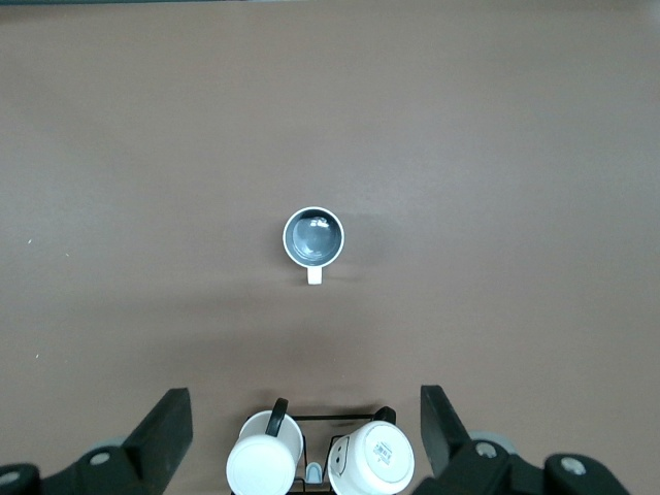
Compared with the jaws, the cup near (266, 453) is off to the left.
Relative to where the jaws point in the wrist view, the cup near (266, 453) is 24 centimetres down.
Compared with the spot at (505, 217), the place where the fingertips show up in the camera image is lower.
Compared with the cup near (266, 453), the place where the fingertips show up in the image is higher.
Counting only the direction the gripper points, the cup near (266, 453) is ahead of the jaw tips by 32 centimetres.
